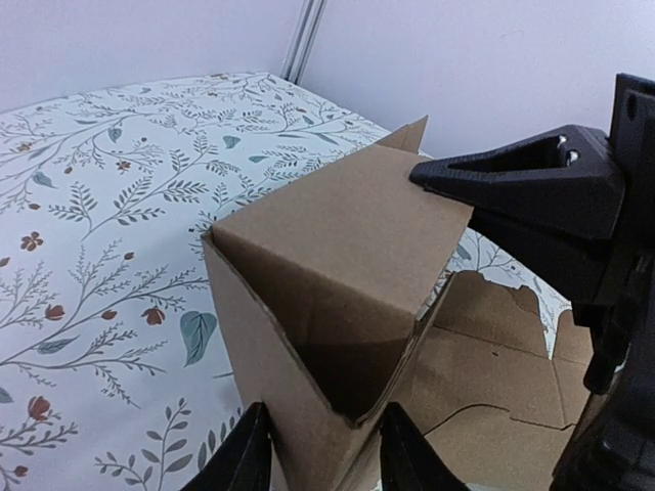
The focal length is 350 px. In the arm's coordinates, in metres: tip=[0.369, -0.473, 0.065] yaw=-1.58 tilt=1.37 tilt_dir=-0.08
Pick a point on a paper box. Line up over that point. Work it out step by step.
Paper box: pixel (338, 255)
Going straight down, the gripper lands at: (325, 420)
Error right in the image: about -0.011 m (measured in the arm's xy plane; from this camera angle, the point appears right of the landing spot)
Error up in the image: about 0.021 m
Image right, in the arm's axes = (cos(yaw), sin(yaw)) = (cos(-1.58), sin(-1.58)) = (-0.009, -1.000)
Image up, in the arm's axes = (-sin(yaw), cos(yaw)) = (1.000, -0.009)
Move = error right * image right + error up * image up = -0.011 * (-0.009, -1.000) + 0.021 * (1.000, -0.009) = (0.021, 0.011) m
Goal = tip + move = (0.369, -0.473) + (0.021, 0.011) = (0.390, -0.462) m
Distance to move = sqrt(0.021^2 + 0.011^2) = 0.024 m
Lined up before the move (within 0.02 m)? 0.024 >= 0.02, so no
